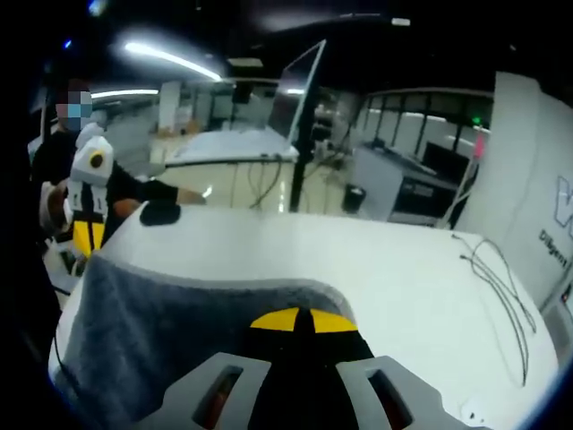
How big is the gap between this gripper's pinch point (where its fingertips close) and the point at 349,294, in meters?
0.14

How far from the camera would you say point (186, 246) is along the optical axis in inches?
10.67

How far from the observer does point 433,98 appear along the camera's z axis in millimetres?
2511

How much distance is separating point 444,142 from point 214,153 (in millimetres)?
3896

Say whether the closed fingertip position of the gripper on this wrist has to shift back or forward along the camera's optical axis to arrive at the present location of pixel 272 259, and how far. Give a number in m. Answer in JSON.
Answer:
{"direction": "forward", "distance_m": 0.159}

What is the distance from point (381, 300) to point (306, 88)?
0.38 metres

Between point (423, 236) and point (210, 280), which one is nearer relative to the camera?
point (210, 280)

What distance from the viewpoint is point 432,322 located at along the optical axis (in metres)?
0.21

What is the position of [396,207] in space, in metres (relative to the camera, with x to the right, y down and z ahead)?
(1.045, -0.164, 1.825)

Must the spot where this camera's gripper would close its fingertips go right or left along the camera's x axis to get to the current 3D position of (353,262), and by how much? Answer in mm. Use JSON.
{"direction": "right", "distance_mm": 83}

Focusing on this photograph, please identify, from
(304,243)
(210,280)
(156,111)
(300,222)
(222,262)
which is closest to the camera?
(210,280)

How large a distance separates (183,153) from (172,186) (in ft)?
1.67

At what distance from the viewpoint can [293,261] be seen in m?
0.29

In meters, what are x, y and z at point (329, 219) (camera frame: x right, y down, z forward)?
(0.070, -0.006, 0.422)

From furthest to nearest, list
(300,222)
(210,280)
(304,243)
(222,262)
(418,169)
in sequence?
(418,169)
(300,222)
(304,243)
(222,262)
(210,280)

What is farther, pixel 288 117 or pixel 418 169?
pixel 418 169

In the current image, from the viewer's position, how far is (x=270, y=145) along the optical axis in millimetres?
382

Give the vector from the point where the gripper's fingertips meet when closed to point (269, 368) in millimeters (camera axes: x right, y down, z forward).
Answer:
(-22, -1, -73)

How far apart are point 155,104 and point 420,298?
512.1 cm

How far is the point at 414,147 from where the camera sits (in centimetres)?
337.8

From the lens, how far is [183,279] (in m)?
0.21

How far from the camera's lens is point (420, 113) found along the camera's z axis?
3.01 meters

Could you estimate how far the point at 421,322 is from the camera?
209 millimetres

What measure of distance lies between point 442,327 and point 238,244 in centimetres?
36.4

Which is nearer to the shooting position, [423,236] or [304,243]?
[304,243]

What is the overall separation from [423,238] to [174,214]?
59.1 cm

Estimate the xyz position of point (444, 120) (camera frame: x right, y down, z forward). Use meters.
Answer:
(2.815, -1.966, 2.418)
